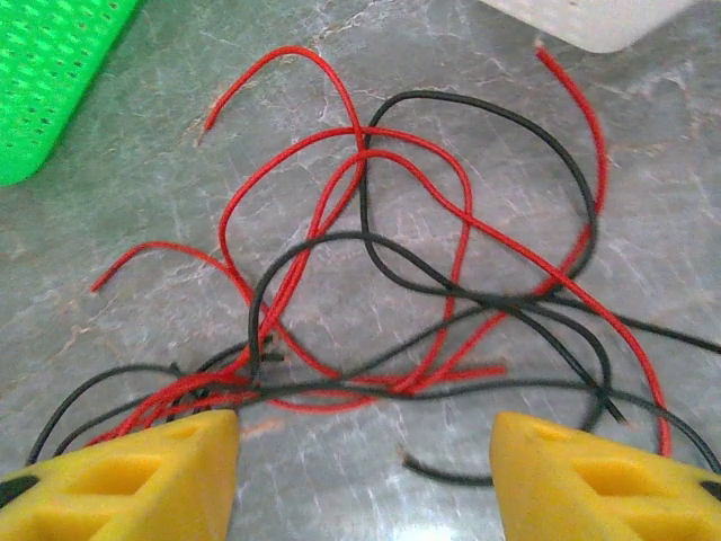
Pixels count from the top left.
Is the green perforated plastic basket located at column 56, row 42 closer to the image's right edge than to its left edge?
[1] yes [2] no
[2]
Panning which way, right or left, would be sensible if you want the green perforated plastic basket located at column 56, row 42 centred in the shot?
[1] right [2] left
[2]
